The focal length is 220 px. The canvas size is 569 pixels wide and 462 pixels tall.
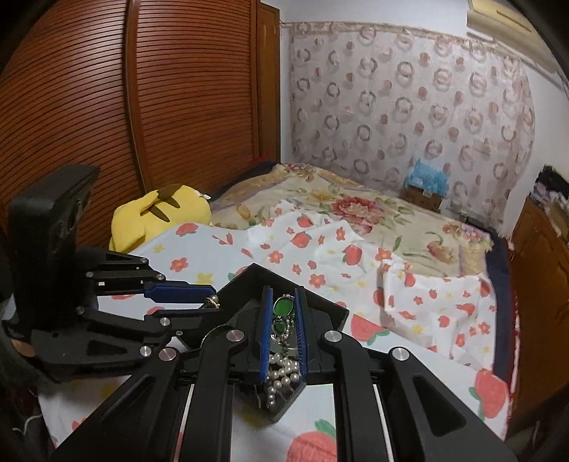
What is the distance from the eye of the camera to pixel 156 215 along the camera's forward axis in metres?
0.631

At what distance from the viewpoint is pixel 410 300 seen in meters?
0.555

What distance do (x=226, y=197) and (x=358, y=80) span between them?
5.016 ft

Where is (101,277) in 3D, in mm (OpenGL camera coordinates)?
(-140, -28, -124)

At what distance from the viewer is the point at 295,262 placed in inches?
26.34

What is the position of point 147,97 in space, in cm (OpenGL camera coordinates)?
(-54.1, 56.8, -60.6)

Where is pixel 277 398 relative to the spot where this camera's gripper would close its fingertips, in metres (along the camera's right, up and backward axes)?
(-0.006, -0.097, -0.020)

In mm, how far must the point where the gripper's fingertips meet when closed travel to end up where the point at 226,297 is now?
133

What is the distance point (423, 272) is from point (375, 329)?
0.578m

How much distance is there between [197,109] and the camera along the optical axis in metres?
0.830

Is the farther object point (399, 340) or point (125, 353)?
point (399, 340)

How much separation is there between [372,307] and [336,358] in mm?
545

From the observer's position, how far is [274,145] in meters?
2.103

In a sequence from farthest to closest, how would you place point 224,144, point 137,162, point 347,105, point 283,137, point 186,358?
point 283,137
point 347,105
point 224,144
point 137,162
point 186,358

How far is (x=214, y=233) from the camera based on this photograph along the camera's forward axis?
1.375 ft

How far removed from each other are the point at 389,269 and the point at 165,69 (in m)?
1.123

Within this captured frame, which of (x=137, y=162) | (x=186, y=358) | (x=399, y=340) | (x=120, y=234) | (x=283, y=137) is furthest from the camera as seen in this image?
(x=283, y=137)

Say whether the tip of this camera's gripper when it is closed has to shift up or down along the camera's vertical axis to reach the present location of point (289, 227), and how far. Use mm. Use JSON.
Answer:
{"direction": "up", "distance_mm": 84}

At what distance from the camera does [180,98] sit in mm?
733

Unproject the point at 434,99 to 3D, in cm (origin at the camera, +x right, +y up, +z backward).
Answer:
(118.4, 110.8, -114.8)

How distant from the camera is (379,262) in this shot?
687 mm

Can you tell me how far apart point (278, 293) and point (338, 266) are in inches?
19.45

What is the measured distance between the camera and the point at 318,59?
148.7 centimetres

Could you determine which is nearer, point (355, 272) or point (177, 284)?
point (177, 284)

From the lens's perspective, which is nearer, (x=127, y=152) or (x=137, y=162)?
(x=127, y=152)

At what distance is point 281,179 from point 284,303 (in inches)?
45.11

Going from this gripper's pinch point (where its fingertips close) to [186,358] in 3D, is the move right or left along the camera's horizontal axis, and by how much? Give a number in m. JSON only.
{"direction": "left", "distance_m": 0.039}
